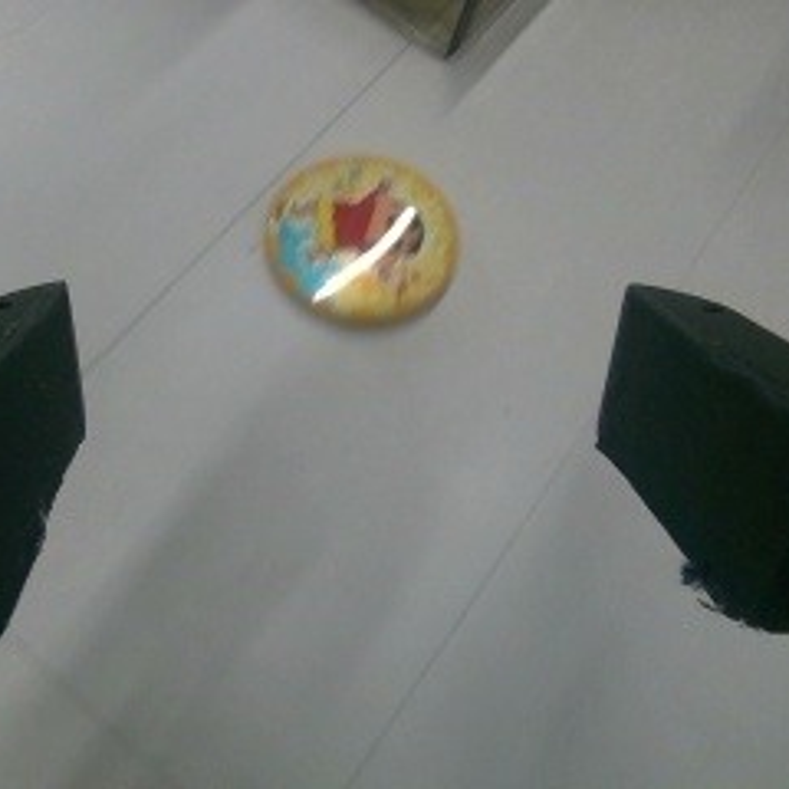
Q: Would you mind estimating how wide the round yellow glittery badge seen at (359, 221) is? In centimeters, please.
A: 4.3
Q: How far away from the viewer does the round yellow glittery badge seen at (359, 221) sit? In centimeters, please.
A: 16.2
